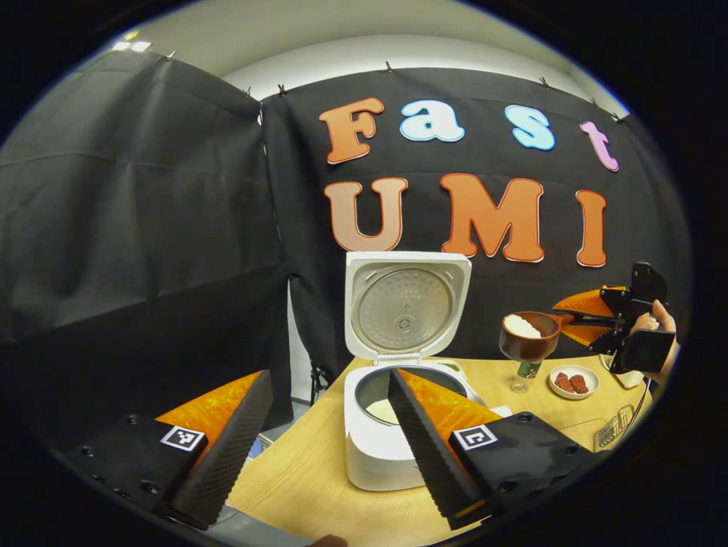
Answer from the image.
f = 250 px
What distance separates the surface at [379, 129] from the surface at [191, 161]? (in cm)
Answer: 68.5
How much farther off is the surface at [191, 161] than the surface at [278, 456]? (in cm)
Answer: 22.4
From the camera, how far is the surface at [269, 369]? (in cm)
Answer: 95.3
